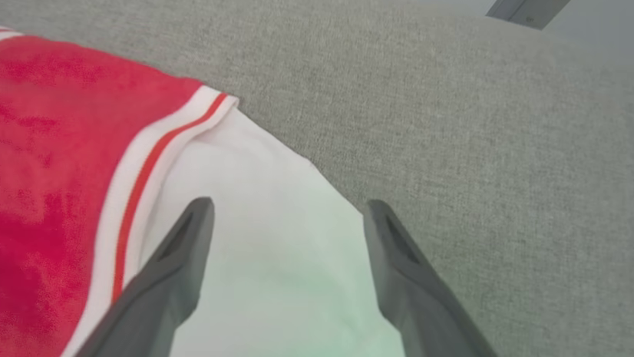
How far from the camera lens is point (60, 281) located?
0.448ft

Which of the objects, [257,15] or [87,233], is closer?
[87,233]

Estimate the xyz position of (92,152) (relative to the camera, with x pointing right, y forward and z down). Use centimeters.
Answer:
(-9.3, 14.9, -1.0)

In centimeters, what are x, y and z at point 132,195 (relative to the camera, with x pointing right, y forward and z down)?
(-7.4, 14.7, 0.7)

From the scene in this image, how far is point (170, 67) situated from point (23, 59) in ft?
0.213

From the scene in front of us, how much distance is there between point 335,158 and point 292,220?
0.144 feet

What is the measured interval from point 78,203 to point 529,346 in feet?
0.652

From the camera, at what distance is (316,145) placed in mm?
186

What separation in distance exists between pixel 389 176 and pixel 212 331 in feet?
0.342

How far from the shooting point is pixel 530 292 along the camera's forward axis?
18.6 cm

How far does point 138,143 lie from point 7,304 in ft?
0.250

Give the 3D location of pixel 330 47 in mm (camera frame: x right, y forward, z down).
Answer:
(8, 210, -73)

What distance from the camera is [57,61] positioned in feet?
0.518

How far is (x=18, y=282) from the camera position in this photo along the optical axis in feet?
0.442

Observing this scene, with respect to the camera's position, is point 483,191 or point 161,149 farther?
point 483,191

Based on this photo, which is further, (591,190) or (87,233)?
(591,190)

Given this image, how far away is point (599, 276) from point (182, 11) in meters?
0.253

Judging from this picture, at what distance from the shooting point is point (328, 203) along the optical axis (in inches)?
6.35

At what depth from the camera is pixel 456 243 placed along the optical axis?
185 millimetres

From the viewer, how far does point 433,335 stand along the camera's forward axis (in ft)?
0.240

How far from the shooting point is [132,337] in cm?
6.8
